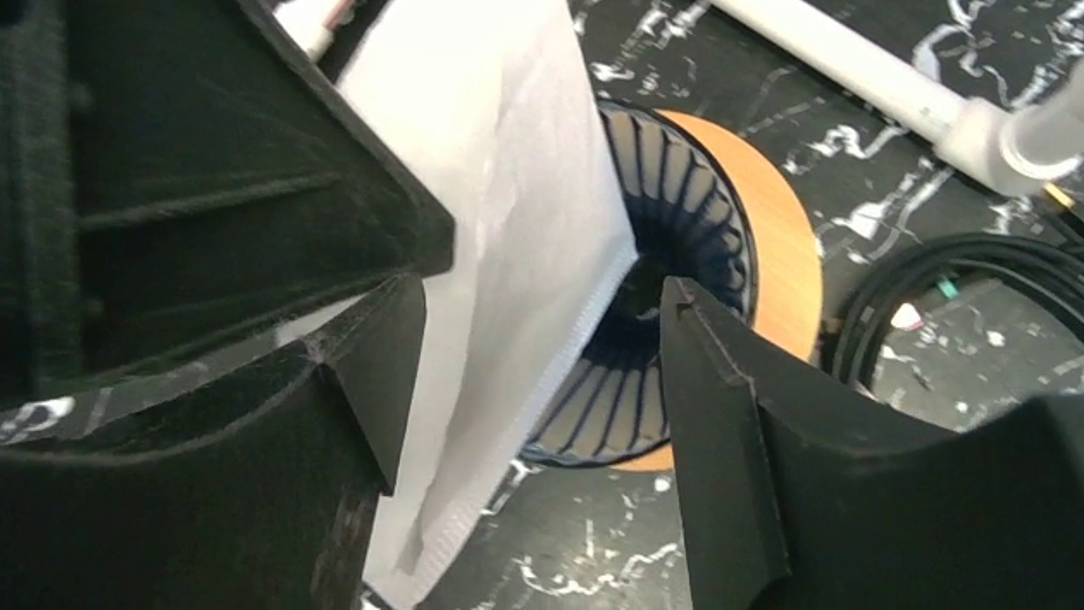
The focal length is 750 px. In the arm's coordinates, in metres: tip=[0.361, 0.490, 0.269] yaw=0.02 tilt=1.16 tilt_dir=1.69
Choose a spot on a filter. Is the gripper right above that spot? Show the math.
Filter: pixel (602, 424)
Spot straight below the gripper: (621, 340)
Offset right in the picture ≈ -0.007 m
Offset up in the picture ≈ -0.027 m
Picture right, in the arm's axes = (cos(yaw), sin(yaw)) = (cos(0.02), sin(0.02)) = (1.000, 0.020)
Picture up, in the arm's axes = (-sin(yaw), cos(yaw)) = (-0.020, 1.000)
Move = offset right × picture right + offset up × picture up = -0.007 × (1.000, 0.020) + (-0.027) × (-0.020, 1.000) = (-0.006, -0.027) m
Goal = tip + move = (0.361, 0.490) + (-0.006, -0.027) = (0.355, 0.463) m
Length of the move = √((-0.006)² + (-0.027)²) = 0.028 m
Lined up (within 0.02 m)? 0.028 ≥ 0.02, so no
